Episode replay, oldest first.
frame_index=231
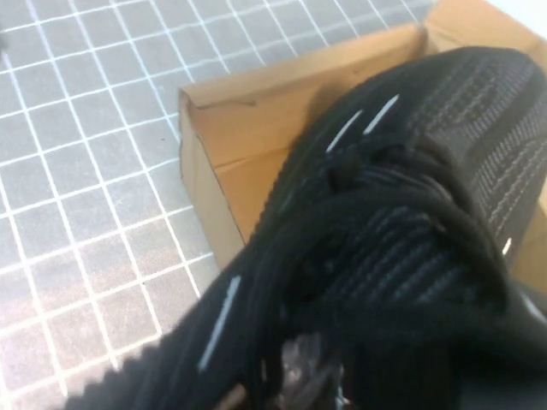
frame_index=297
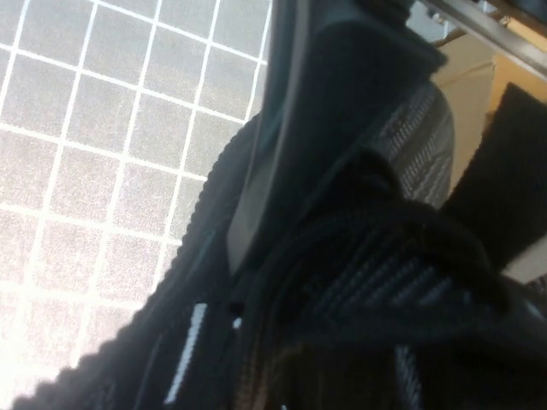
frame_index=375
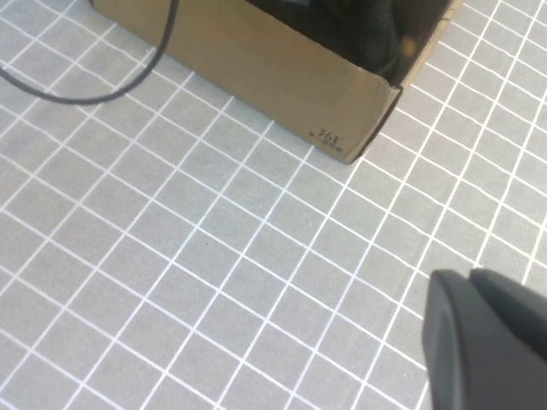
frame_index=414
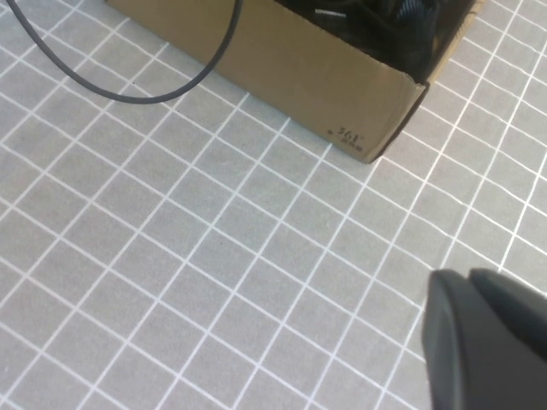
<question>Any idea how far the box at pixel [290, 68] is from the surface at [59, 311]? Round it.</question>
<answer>0.27 metres</answer>
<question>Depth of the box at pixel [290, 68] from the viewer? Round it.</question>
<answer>0.44 metres</answer>
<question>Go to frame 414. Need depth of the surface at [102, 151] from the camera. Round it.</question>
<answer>0.46 metres</answer>
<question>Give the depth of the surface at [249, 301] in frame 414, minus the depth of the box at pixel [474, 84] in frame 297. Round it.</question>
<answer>0.11 metres</answer>
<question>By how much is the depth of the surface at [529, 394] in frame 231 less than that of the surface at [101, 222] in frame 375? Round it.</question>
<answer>0.36 metres</answer>
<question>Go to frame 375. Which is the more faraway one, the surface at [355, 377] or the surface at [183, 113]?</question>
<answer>the surface at [183, 113]</answer>
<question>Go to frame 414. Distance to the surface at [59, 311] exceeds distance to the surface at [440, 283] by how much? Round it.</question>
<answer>0.28 metres</answer>
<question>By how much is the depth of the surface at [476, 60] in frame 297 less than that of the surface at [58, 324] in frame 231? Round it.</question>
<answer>0.08 metres</answer>
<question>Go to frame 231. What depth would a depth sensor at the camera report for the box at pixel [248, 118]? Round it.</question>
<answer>0.41 metres</answer>
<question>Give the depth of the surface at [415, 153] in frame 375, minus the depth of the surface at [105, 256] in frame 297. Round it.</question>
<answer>0.20 metres</answer>
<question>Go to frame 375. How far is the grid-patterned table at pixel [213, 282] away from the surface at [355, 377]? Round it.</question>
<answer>0.14 metres</answer>
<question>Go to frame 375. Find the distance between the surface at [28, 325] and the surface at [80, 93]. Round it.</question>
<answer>0.22 metres</answer>
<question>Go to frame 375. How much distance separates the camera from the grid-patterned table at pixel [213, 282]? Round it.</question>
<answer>0.44 metres</answer>
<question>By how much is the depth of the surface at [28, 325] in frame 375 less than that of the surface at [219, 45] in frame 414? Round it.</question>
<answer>0.07 metres</answer>
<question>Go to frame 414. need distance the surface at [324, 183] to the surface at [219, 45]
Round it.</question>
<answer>0.16 metres</answer>
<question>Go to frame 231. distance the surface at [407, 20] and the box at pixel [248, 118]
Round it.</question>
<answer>0.30 metres</answer>
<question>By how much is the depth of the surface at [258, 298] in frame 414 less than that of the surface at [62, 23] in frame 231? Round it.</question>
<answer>0.10 metres</answer>
